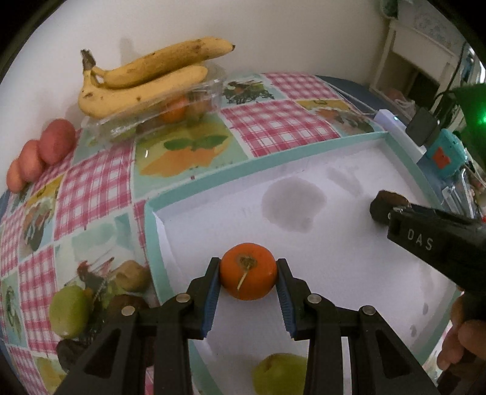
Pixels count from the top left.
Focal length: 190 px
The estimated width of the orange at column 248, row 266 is 32mm.
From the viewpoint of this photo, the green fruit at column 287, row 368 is 73mm away.
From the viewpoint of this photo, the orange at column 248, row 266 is 97mm away.
